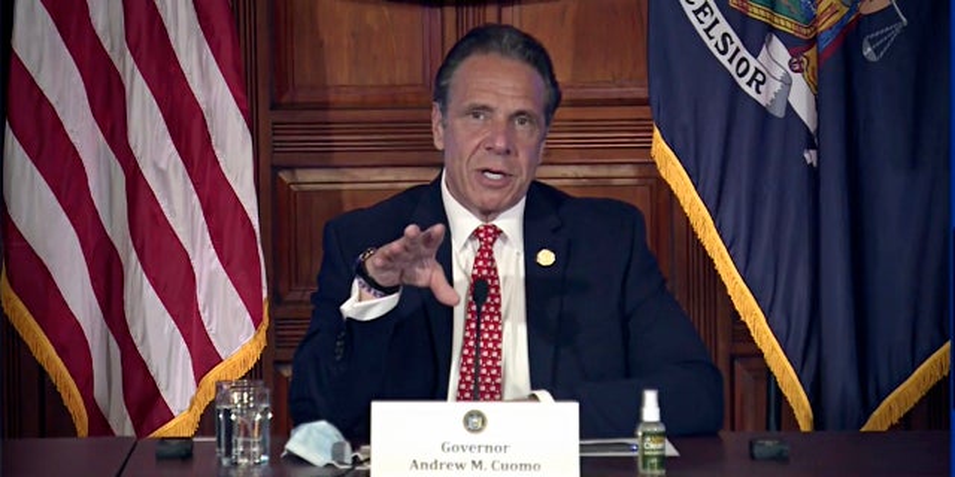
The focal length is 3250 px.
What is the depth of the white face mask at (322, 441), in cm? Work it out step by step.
Endpoints: (288, 438), (352, 462)
True span ~ 13.3 cm
Apparent span = sqrt((352 - 288)**2 + (462 - 438)**2) = 68 px
Distance = focal length * true span / apparent span = 3250 * 13.3 / 68 = 635.7 cm
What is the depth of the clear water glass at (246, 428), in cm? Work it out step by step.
Endpoints: (242, 379), (245, 465)
True span ~ 16.9 cm
Apparent span = sqrt((245 - 242)**2 + (465 - 379)**2) = 86 px
Distance = focal length * true span / apparent span = 3250 * 16.9 / 86 = 638.7 cm
